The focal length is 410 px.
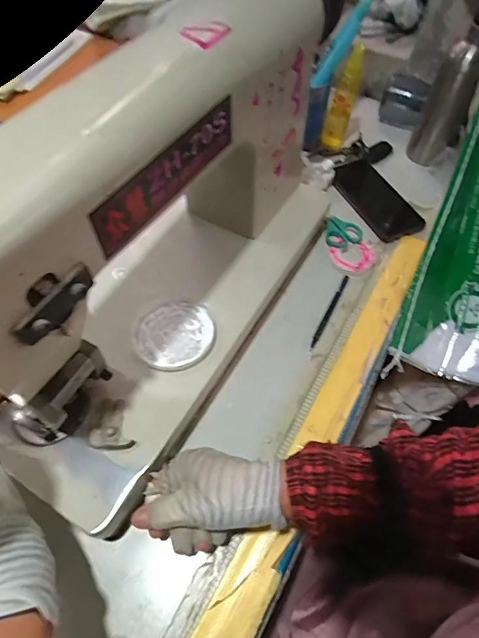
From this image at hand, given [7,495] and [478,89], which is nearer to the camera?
[7,495]

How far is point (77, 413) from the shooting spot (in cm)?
41.6

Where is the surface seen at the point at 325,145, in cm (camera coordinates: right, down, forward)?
(15.4, -31.0, 72.8)

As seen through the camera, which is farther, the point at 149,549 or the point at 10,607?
the point at 149,549

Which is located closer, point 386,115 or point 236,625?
point 236,625

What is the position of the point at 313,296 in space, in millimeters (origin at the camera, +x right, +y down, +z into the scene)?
(97, -30, 538)

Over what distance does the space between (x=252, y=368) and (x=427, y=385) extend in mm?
329

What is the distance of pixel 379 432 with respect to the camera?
0.747 metres

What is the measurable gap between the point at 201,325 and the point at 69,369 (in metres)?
0.152

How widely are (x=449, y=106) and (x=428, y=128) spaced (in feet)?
0.168

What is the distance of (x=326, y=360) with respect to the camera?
19.66 inches

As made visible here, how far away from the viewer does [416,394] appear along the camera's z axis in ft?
2.221

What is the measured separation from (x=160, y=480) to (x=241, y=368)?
165 millimetres

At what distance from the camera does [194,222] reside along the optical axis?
0.561 meters

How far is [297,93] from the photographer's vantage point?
0.438 meters

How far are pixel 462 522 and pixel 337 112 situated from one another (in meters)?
0.625

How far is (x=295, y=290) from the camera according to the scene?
1.785 ft

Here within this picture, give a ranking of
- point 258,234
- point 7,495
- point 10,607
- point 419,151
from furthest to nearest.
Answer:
point 419,151 → point 258,234 → point 7,495 → point 10,607

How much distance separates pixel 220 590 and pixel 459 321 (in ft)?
1.571

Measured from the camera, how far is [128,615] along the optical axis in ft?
1.192

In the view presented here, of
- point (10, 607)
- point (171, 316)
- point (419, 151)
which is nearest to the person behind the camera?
point (10, 607)

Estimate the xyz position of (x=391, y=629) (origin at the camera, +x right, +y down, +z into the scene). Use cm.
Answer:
(16.2, 33.2, 43.7)

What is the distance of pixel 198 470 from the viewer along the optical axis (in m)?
0.350
